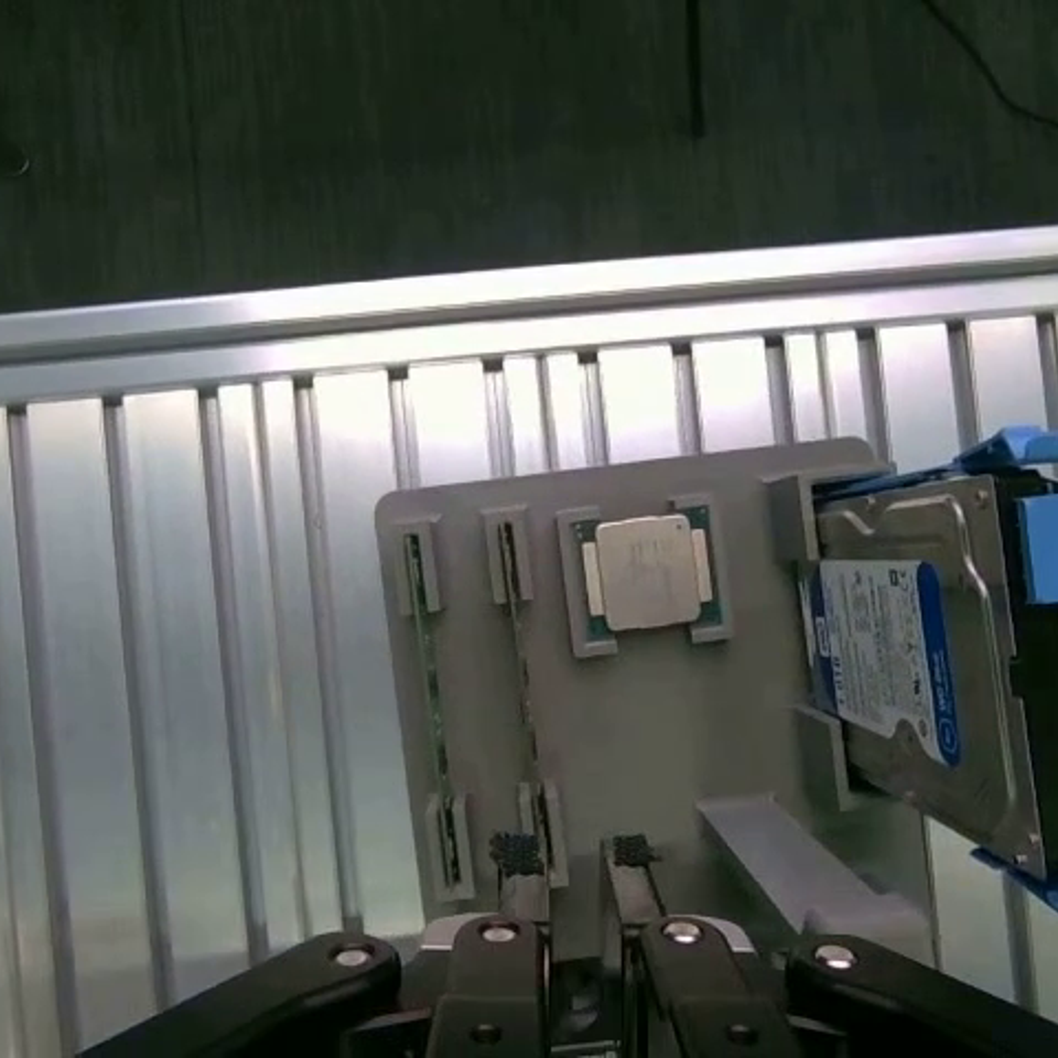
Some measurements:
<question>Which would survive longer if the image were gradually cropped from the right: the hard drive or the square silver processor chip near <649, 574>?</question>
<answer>the square silver processor chip</answer>
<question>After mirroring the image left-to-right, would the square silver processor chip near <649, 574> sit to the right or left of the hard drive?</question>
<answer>right</answer>
